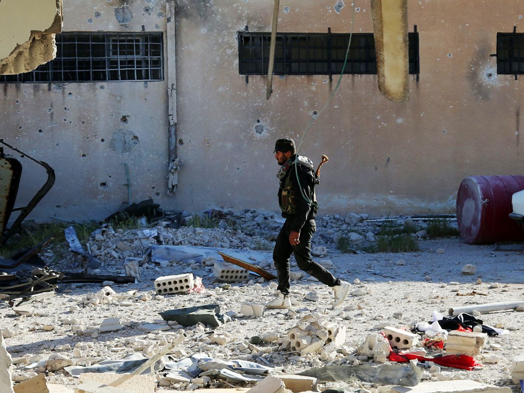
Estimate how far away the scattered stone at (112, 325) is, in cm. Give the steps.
Edges: (98, 328), (122, 325)
Actual size: about 21.5 cm
Size in the image = sqrt((122 - 98)^2 + (328 - 325)^2) = 24 px
Focal length: about 780 px
Distance from the camera = focal length * actual size / size in the image = 780 * 21.5 / 24 = 698.8 cm
